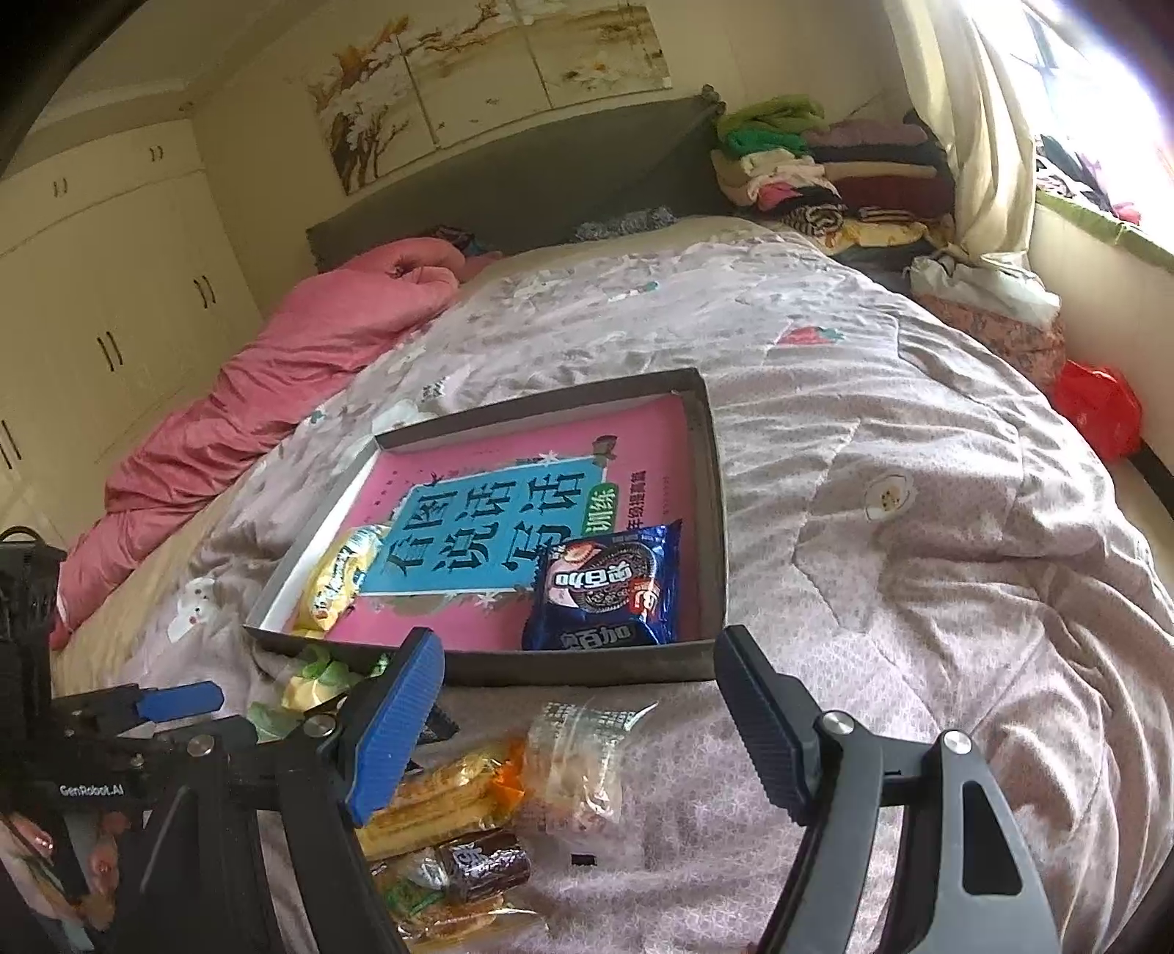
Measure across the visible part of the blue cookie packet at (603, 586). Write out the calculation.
Real span ≈ 6.3 cm
Endpoints: (535, 589), (678, 583)
Span in pixels = √((678 - 535)² + (589 - 583)²) = 143 px
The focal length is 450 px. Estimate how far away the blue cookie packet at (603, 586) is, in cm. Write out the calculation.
Depth = focal length · real span / span in pixels = 450 · 6.3 / 143 = 19.8 cm
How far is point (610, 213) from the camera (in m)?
1.642
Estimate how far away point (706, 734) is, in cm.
15.3
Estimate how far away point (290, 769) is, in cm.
5.7
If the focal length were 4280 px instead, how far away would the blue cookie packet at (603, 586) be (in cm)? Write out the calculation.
Depth = focal length · real span / span in pixels = 4280 · 6.3 / 143 = 188.6 cm
